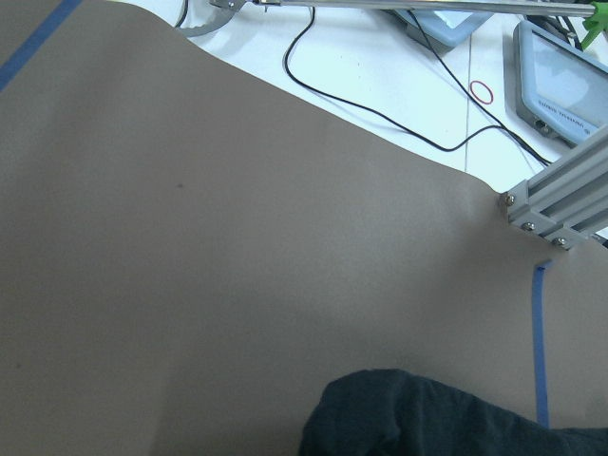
- I need to know which is nearer the camera, the surface at x=38, y=338 or the surface at x=559, y=417.
= surface at x=38, y=338
- Distance from camera: which is greater, the surface at x=268, y=31 or the surface at x=230, y=207?
= surface at x=268, y=31
- Work out how far the surface at x=336, y=301 is from the camera's viewpoint. I need it in cm. Number only.
= 28.0
- What distance is there between the surface at x=336, y=301 and the surface at x=38, y=338 in cm? Number only.
= 16.3
- For this image, is the surface at x=261, y=258 less than 10 cm away from the camera?
= no
- What's the range from the camera to the surface at x=455, y=412 in cm? Number only.
= 26.8
- Q: distance between the surface at x=230, y=207 and the surface at x=559, y=417 in cm? Number only.
= 26.6
